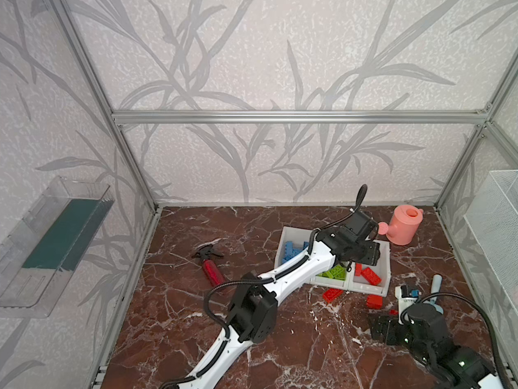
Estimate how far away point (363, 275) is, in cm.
100.9
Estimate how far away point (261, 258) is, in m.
1.069
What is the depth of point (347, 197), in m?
1.256
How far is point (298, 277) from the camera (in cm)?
63.2
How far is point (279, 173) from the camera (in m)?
1.163
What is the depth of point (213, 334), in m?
0.894
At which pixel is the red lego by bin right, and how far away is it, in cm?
(330, 294), 95.7 cm
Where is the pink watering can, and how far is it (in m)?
(405, 221), 1.024 m
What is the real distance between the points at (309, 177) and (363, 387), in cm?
73.6
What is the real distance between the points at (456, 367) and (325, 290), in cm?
46.8
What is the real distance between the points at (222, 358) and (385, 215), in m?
0.852
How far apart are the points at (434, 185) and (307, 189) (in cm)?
50.8
